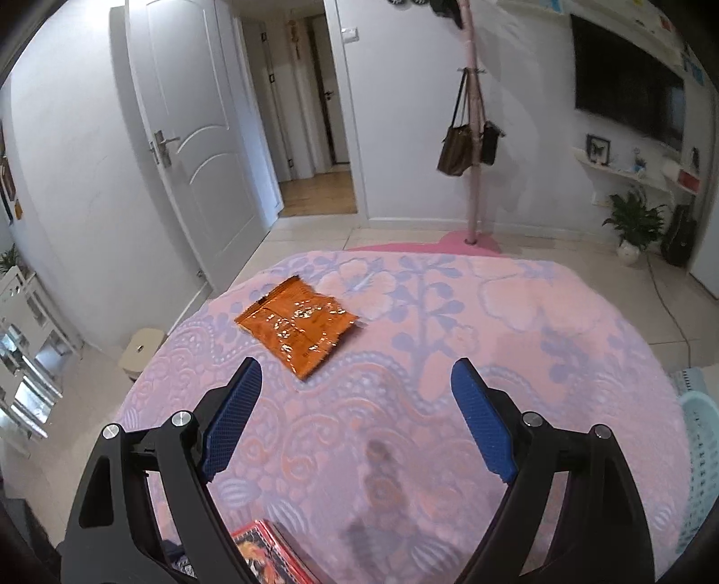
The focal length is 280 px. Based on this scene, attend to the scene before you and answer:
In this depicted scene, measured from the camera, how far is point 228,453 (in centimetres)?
7.0

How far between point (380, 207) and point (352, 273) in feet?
4.956

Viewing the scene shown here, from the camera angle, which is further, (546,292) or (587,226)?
(587,226)

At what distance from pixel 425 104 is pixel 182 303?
1699 millimetres

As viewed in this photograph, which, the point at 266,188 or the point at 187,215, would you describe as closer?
the point at 187,215

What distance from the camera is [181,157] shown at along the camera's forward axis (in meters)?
1.061

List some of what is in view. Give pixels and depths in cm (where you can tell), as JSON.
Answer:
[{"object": "light blue laundry basket", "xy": [698, 467]}, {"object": "coat stand", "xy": [474, 179], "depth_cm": 123.1}, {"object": "small stool", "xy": [142, 352], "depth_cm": 88.4}]

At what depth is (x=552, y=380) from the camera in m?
0.172

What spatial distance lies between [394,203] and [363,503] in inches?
66.58

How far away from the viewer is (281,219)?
7.178ft

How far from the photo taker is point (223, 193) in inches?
56.68

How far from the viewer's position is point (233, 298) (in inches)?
12.14

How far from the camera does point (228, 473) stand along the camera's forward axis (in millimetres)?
160

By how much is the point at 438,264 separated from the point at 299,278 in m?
0.155

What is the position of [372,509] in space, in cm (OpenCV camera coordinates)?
(0.9, 13.7, 13.5)

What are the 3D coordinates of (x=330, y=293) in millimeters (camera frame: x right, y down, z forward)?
(-30, 1, 287)

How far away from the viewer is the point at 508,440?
0.063m

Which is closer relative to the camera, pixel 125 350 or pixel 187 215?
pixel 125 350
